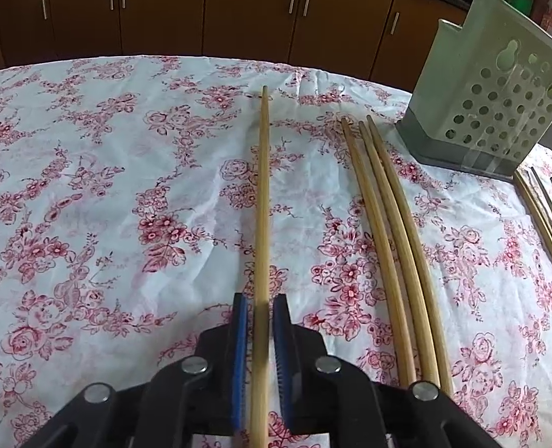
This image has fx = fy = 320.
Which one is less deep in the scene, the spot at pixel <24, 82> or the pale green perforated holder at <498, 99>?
the pale green perforated holder at <498, 99>
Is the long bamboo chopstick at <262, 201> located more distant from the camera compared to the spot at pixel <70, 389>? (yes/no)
yes
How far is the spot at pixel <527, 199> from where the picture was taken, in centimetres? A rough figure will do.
23 centimetres
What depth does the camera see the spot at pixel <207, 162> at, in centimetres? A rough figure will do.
19 centimetres
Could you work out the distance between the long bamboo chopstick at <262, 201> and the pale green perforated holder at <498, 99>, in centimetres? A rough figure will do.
19 centimetres
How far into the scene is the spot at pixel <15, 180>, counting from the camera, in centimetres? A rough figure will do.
15 centimetres
